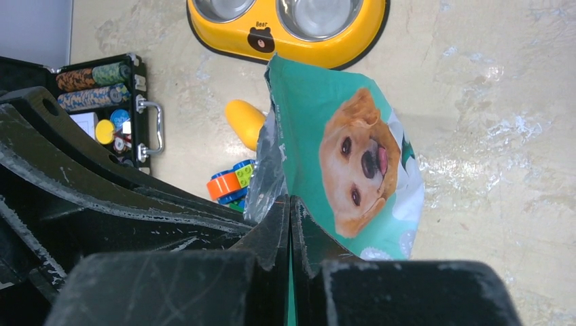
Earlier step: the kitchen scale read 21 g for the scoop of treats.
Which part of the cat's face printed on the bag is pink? The face on the bag is a dog's, not a cat's, and its tongue is pink.
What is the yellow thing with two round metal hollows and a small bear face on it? It is a double pet bowl.
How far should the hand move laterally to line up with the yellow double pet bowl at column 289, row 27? 0.4 cm left
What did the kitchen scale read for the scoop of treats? 21 g
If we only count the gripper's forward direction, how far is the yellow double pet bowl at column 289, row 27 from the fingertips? 41.0 cm
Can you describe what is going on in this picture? A black gripper is at a teal and silvery bag with a dog's face printed on it, above a pale, shiny floor. A yellow double pet bowl sits beyond the bag, with some colorful toy-like blocks and a yellow object nearby. An open black case holding assorted items is at the left.
